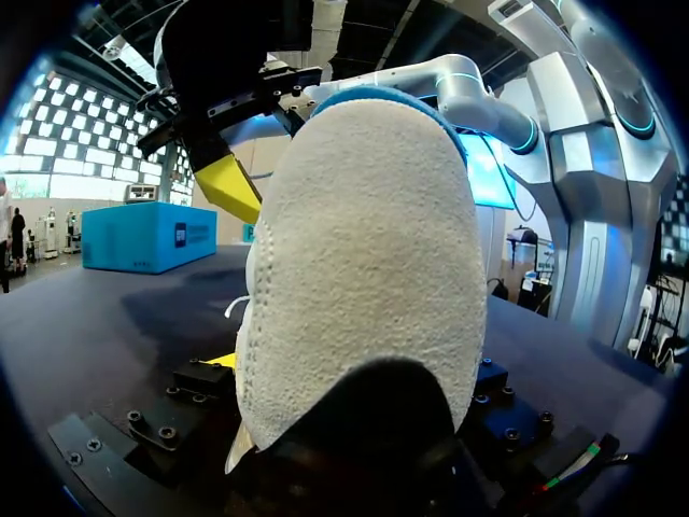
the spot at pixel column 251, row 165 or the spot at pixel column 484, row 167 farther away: the spot at pixel column 251, row 165
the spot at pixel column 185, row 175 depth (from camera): 4.21 meters
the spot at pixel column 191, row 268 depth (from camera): 0.41 meters
